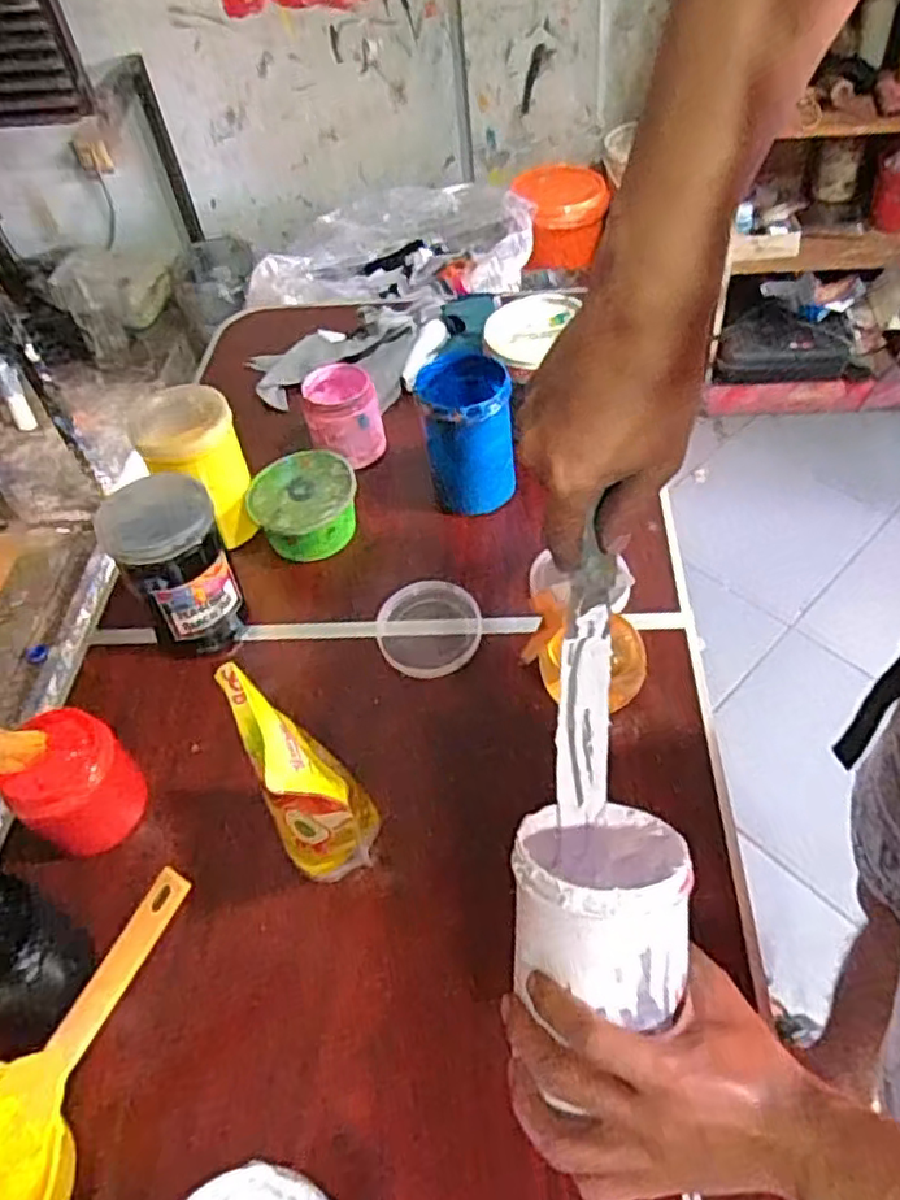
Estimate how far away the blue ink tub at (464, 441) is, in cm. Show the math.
Opposite edges: (453, 344), (489, 515)
Actual size ≈ 19.1 cm
Size in pixels = √((489 − 453)² + (515 − 344)²) = 175 px
Focal length ≈ 810 px
Distance from the camera = focal length × actual size / size in pixels = 810 × 19.1 / 175 = 88.4 cm
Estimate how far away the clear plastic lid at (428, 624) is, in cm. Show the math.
Opposite edges: (374, 630), (483, 630)
Actual size ≈ 10.5 cm
Size in pixels = 483 − 374 = 109 px
Distance from the camera = focal length × actual size / size in pixels = 810 × 10.5 / 109 = 78.0 cm
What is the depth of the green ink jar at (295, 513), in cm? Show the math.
Opposite edges: (301, 451), (301, 563)
Actual size ≈ 12.0 cm
Size in pixels = 563 − 451 = 112 px
Distance from the camera = focal length × actual size / size in pixels = 810 × 12.0 / 112 = 86.8 cm
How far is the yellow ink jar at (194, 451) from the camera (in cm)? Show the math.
Opposite edges: (161, 390), (250, 540)
Actual size ≈ 18.3 cm
Size in pixels = √((250 − 161)² + (540 − 390)²) = 174 px
Distance from the camera = focal length × actual size / size in pixels = 810 × 18.3 / 174 = 85.2 cm
